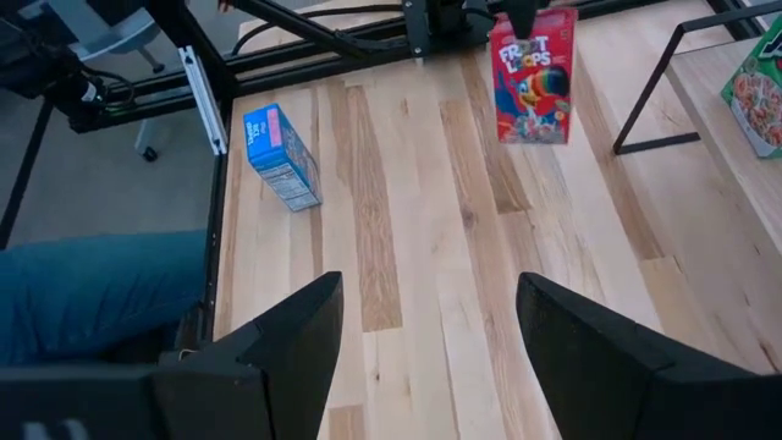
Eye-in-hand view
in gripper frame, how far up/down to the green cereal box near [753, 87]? up by 48 mm
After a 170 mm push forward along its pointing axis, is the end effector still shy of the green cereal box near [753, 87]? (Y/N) Y
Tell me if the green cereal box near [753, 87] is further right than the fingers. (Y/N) Y
